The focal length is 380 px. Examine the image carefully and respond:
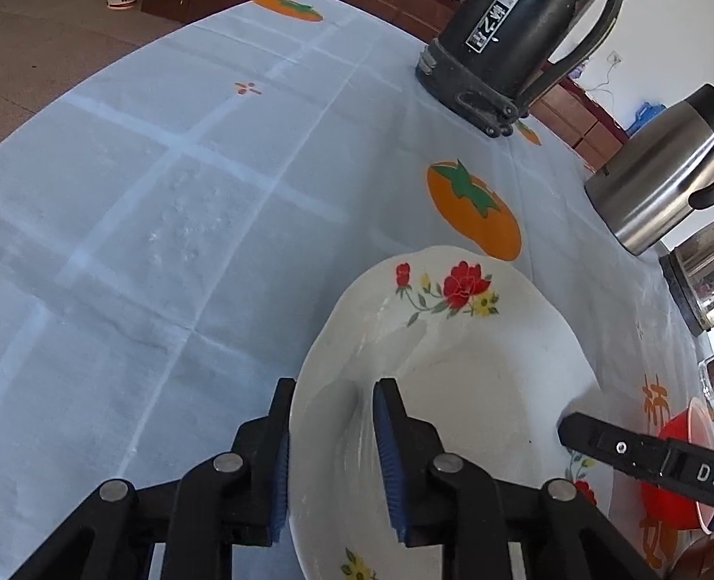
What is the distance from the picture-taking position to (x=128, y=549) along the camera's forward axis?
51 millimetres

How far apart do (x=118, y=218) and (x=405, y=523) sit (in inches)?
6.20

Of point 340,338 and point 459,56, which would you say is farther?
point 459,56

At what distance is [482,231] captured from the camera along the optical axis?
0.833 ft

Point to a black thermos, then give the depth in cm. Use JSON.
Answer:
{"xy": [534, 0], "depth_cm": 24.8}

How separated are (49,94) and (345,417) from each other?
1920 millimetres

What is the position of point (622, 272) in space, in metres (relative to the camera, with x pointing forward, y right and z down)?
(0.363, 0.308, -0.020)

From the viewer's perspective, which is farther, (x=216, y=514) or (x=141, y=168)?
(x=141, y=168)

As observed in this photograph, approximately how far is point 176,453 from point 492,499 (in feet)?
0.323

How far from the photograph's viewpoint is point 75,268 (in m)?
0.122

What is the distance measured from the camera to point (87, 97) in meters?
0.166

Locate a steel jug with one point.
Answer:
[664,175]

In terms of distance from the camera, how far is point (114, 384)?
0.360 feet

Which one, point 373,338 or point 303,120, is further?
point 303,120

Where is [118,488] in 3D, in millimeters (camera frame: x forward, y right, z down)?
(61, -50, 42)

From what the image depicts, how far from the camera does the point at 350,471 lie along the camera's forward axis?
12.1cm

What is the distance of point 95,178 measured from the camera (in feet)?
0.476

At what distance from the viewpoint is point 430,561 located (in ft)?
0.380

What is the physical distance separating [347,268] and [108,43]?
2.283 m
